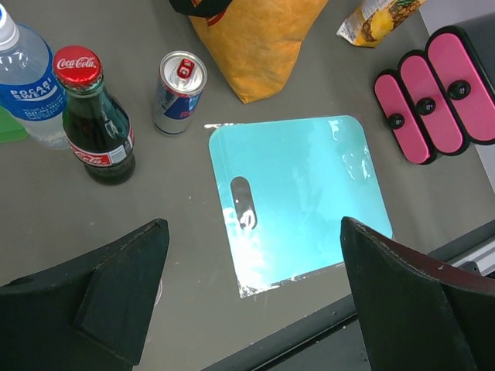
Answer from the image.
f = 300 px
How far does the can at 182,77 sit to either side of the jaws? 7.8 centimeters to the left, approximately.
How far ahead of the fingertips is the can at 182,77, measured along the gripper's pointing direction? 22.2 centimeters.
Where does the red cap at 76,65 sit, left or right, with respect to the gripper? I'm going with left.
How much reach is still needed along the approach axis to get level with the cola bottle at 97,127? The cola bottle at 97,127 is 11.2 centimeters ahead.
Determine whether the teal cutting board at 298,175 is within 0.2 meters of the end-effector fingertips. No
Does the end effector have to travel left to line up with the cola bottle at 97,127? Yes
